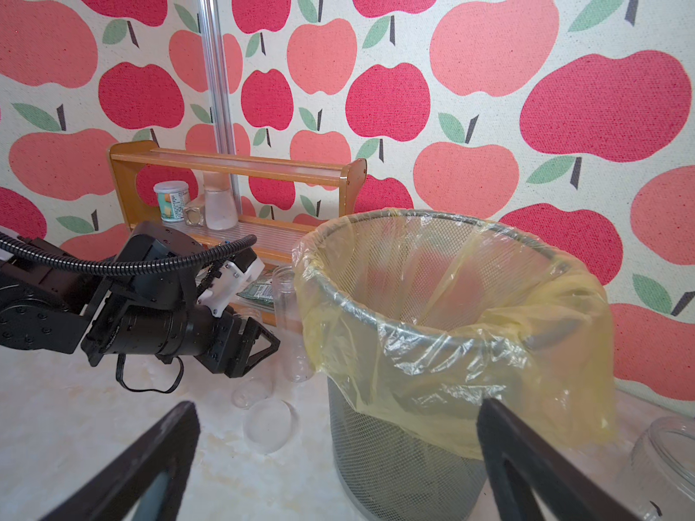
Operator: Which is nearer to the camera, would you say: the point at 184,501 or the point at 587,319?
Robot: The point at 587,319
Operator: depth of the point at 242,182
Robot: 35.0 in
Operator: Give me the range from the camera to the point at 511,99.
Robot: 19.5 in
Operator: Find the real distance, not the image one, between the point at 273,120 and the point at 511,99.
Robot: 21.7 in
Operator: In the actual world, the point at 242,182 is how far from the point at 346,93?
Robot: 16.8 in
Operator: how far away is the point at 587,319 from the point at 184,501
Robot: 16.9 in
